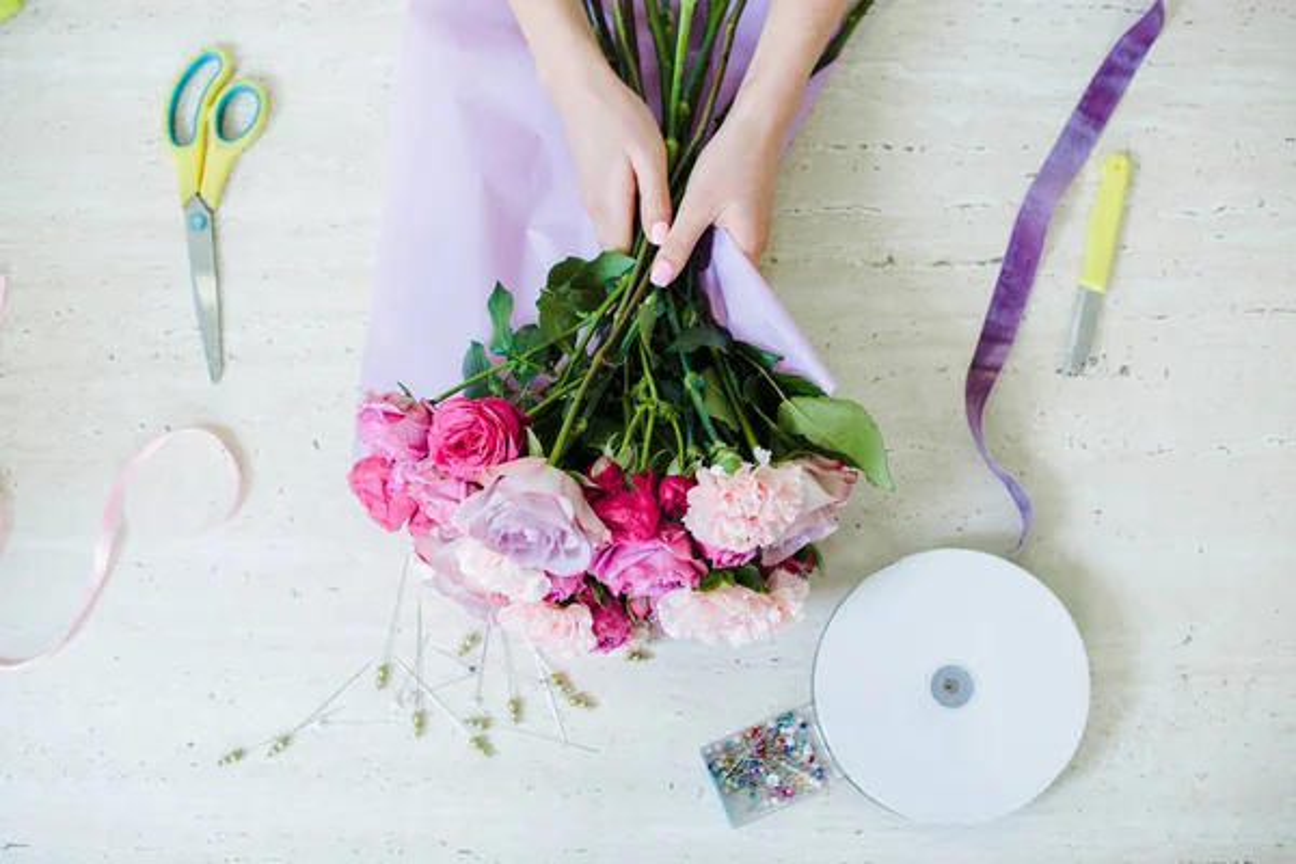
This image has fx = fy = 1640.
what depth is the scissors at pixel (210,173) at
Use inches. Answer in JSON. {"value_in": 42.7}
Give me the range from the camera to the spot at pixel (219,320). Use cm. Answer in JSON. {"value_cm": 108.0}
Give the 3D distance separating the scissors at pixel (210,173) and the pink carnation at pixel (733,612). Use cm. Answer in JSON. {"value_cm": 49.2}
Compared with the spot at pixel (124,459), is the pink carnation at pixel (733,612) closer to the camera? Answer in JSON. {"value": true}
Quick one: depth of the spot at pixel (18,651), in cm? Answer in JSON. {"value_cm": 106.7}
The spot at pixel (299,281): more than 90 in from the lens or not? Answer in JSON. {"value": false}
